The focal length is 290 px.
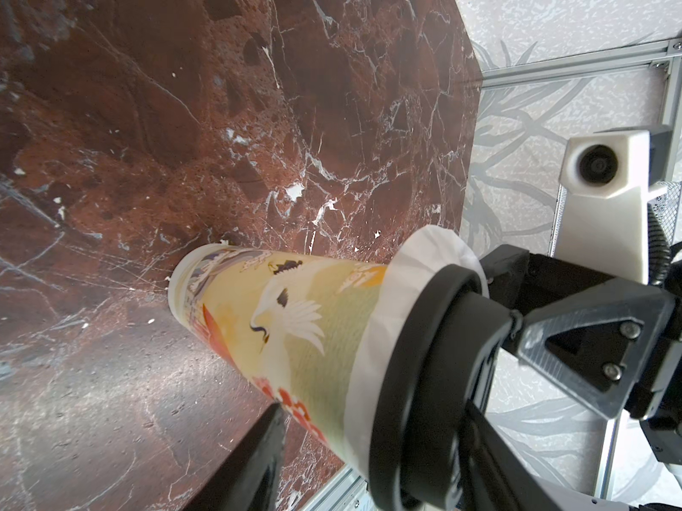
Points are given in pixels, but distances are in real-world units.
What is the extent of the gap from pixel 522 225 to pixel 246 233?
71.3 cm

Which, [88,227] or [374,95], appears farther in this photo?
[374,95]

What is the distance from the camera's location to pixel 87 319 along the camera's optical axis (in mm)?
165

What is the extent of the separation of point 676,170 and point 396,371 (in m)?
0.829

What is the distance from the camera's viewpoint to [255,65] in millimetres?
217

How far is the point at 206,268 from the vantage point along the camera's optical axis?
0.565ft

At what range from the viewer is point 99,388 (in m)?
0.174

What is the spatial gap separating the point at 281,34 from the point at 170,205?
0.503ft

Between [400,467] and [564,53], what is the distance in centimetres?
86.9

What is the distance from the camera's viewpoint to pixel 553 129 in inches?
25.73

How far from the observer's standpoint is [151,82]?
171 mm

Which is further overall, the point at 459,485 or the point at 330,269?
the point at 330,269

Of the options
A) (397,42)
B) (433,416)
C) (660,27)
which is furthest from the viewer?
(660,27)

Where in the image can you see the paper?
(429, 256)

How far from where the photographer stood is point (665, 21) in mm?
483

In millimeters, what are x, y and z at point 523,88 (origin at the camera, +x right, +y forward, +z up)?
(463, 687, 395)

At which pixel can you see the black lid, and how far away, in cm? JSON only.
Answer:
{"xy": [434, 377], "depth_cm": 7.6}

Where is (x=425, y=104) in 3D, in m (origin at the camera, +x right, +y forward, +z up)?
(0.138, 0.452, 0.229)

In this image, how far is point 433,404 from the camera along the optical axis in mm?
75
